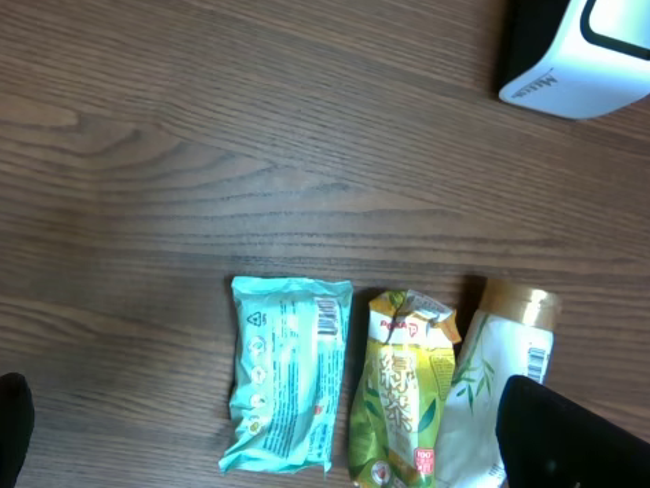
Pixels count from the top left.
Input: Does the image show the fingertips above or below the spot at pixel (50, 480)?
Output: above
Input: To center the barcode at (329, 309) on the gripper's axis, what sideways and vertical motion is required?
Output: right by 4.6 cm, down by 9.8 cm
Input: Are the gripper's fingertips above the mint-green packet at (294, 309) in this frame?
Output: no
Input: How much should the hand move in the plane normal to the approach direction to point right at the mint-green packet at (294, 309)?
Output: right by 2.3 cm, down by 9.4 cm
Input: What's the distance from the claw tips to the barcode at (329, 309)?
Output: 20.6 cm
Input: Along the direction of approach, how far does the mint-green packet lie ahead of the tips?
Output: 17.0 cm
